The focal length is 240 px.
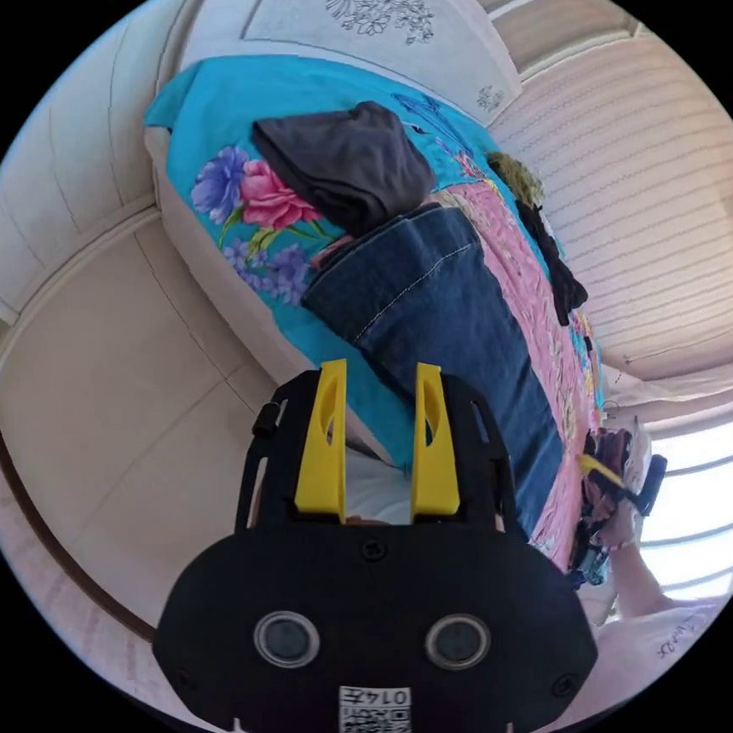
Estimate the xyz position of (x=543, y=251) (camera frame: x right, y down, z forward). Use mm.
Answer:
(726, -477, 754)

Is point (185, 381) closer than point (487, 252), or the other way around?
point (487, 252)

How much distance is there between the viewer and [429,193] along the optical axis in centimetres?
34.3

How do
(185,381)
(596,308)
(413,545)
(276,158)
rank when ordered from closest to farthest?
(413,545) < (276,158) < (185,381) < (596,308)

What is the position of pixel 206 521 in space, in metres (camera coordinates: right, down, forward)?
(-0.438, 0.414, 0.487)

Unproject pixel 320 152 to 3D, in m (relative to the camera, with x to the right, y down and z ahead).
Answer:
(-0.060, -0.250, 0.212)

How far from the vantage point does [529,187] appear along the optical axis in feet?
2.651

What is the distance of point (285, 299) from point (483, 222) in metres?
0.477

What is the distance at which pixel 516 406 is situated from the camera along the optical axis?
299 millimetres

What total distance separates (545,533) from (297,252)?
0.743 metres

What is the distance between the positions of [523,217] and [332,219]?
95.3 cm

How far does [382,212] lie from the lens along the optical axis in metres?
0.208

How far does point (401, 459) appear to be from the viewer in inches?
11.38

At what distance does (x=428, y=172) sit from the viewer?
333 mm

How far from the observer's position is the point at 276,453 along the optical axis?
0.075 meters

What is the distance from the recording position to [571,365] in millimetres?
670

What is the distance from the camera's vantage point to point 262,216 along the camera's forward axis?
21.4cm

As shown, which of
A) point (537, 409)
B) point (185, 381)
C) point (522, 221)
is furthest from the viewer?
point (522, 221)

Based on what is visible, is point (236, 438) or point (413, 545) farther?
point (236, 438)

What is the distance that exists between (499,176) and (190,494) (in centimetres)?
160.3

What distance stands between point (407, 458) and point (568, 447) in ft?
2.080

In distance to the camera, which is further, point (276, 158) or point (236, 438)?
point (236, 438)

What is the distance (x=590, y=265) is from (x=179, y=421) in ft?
8.109
